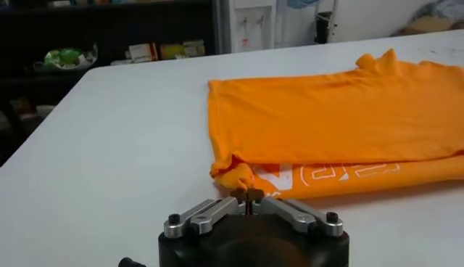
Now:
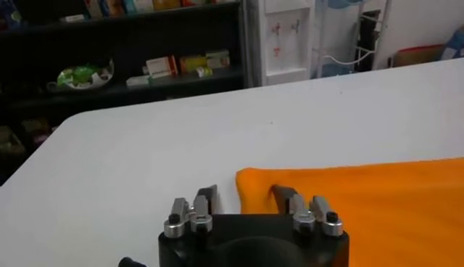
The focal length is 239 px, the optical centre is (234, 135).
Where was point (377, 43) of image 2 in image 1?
[330, 38]
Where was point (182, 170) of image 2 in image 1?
[171, 86]
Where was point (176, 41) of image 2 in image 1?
[156, 30]
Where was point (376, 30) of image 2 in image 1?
[328, 28]
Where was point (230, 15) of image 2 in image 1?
[206, 10]
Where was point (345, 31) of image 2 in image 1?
[304, 28]
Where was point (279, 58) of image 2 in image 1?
[247, 47]
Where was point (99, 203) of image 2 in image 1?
[127, 98]
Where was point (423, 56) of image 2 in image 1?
hidden
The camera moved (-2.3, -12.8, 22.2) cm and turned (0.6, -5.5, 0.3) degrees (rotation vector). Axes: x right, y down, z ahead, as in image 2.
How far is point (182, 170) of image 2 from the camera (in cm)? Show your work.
In image 1: (171, 86)
Lens distortion: small
Without the rotation = (171, 86) rotated by (-0.6, 5.5, -0.3) degrees = (195, 90)
Disparity in y = 90 - 170 = -80 px
Pixels from centre = 90 - 135 = -45 px
Depth = (focal length * move down - pixels from centre * move ahead) / disparity = (239 * (-12.8) - (-45) * 22.2) / (-80) = (-3059.2 - (-999)) / (-80) = -2060.2 / (-80) = 25.8 cm
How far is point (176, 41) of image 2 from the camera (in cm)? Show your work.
In image 1: (156, 30)
Lens distortion: small
Without the rotation = (156, 30) rotated by (-0.6, 5.5, -0.3) degrees = (180, 36)
Disparity in y = 36 - 41 = -5 px, too small to triangulate
Estimated depth: about 151.4 cm
